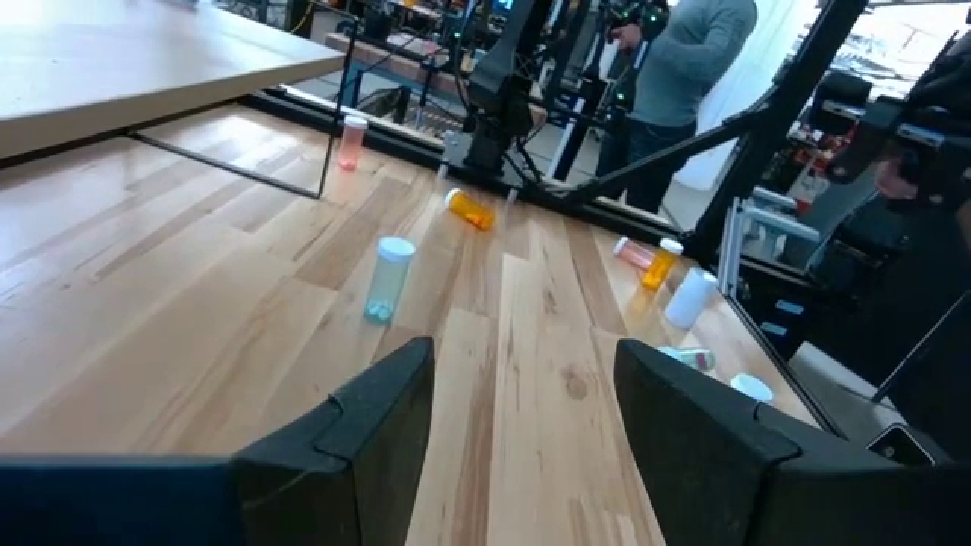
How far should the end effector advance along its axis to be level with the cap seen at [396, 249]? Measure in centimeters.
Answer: The approach depth from the fingertips to the cap seen at [396, 249] is about 23.8 centimeters.
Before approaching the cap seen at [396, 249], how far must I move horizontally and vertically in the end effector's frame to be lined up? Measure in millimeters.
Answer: To center the cap seen at [396, 249] on the tool axis, the gripper moves 76 millimeters left and 46 millimeters down.
